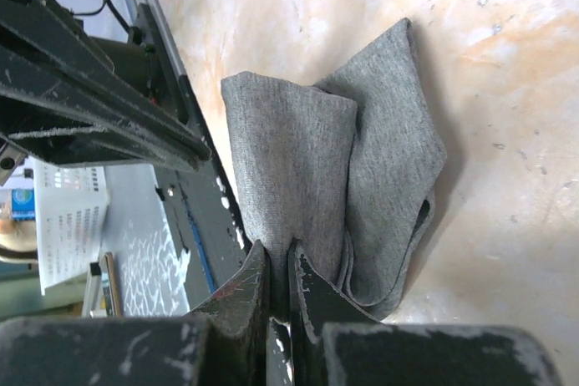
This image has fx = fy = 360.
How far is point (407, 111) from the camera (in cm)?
13.0
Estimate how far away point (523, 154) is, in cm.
10.4
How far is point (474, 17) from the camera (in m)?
0.114
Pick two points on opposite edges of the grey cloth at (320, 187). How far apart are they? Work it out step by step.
Actual size ≈ 7.6 cm
Edge pixels: (241, 209), (445, 154)
Size in pixels = sqrt((445 - 241)^2 + (209 - 154)^2) = 211 px
